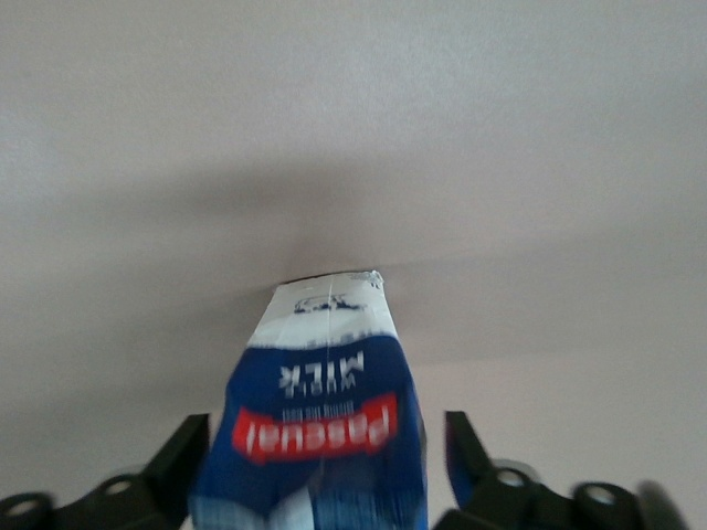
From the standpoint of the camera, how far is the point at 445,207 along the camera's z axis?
283mm

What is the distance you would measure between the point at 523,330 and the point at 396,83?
19.4 centimetres

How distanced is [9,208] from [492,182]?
0.311 meters

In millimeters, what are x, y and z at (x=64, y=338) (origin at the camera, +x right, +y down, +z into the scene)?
(-205, 50, 297)

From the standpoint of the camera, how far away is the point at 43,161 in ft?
0.862

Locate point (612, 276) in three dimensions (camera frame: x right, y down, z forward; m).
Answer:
(0.183, 0.007, 0.303)

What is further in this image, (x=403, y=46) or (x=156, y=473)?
(x=403, y=46)

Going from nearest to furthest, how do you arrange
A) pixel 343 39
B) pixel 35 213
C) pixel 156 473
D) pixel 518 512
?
pixel 518 512 < pixel 156 473 < pixel 343 39 < pixel 35 213

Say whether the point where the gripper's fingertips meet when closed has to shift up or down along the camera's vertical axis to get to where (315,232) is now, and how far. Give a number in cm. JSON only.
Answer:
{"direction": "up", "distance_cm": 8.3}

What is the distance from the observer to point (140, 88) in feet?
0.831

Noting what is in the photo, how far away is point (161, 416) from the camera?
31.9 centimetres

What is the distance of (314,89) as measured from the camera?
258 millimetres

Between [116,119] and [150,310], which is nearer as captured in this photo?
[116,119]

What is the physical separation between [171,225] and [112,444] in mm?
182

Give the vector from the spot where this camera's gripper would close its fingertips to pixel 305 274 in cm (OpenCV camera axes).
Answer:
(-2.4, -5.5, 12.8)

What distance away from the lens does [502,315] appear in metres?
0.308

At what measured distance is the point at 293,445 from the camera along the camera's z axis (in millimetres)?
120

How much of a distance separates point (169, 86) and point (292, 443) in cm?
22.7

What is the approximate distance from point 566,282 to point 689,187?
10.2 cm

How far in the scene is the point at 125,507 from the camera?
0.097 metres

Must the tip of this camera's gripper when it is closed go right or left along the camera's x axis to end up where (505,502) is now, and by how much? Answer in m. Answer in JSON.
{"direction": "right", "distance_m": 0.045}

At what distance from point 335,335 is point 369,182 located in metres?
0.132

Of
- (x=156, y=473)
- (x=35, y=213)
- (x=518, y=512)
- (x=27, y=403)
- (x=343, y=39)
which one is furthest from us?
(x=27, y=403)

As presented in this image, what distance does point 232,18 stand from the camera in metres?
0.245

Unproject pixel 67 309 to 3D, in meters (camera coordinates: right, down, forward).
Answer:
(-0.198, 0.030, 0.291)

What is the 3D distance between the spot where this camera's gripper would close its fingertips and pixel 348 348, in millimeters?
30

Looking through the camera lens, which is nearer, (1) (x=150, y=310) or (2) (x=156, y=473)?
(2) (x=156, y=473)
